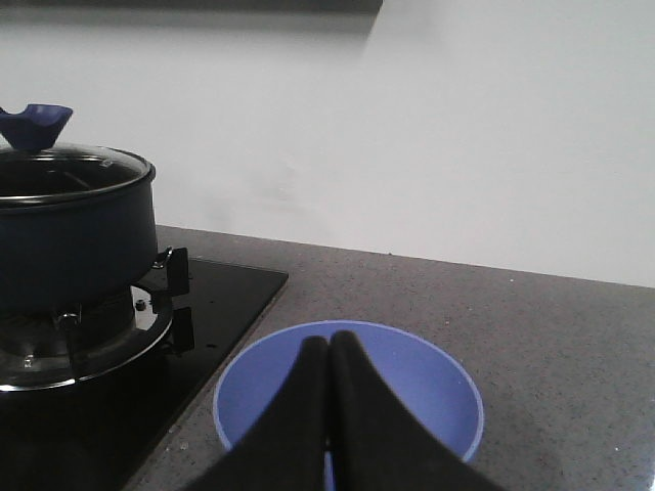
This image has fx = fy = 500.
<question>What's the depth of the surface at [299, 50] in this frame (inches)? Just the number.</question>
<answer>23.1</answer>
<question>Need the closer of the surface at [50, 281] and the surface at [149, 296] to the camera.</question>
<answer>surface at [50, 281]</answer>
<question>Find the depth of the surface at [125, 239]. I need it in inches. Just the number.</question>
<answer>15.1</answer>
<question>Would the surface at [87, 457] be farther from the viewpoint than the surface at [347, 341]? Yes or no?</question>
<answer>Yes.</answer>
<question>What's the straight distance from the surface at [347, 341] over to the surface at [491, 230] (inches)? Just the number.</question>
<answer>21.1</answer>
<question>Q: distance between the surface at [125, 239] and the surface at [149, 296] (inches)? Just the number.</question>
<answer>4.4</answer>
